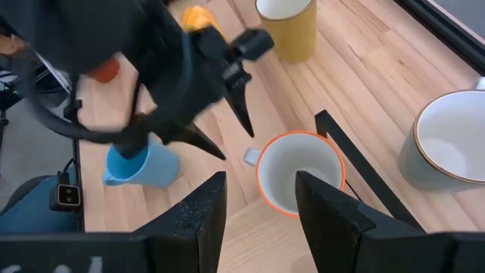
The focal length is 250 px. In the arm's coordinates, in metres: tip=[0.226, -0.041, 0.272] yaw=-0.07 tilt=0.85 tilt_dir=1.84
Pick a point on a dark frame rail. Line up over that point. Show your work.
Dark frame rail: at (356, 164)
Where the gripper would land: (318, 230)
Error right in the picture ≈ 0.050 m
Error up in the picture ≈ 0.037 m
Picture right, in the arm's axes = (cos(yaw), sin(yaw)) = (cos(-0.07), sin(-0.07)) = (0.998, -0.070)
Picture up, in the arm's axes = (-sin(yaw), cos(yaw)) = (0.070, 0.998)
Move = error right × picture right + error up × picture up = 0.050 × (0.998, -0.070) + 0.037 × (0.070, 0.998) = (0.052, 0.033) m
Target = tip + move = (0.226, -0.041) + (0.052, 0.033) = (0.278, -0.008) m
Distance to move = √(0.052² + 0.033²) = 0.062 m
Lined up before moving (within 0.02 m)? 0.062 ≥ 0.02, so no
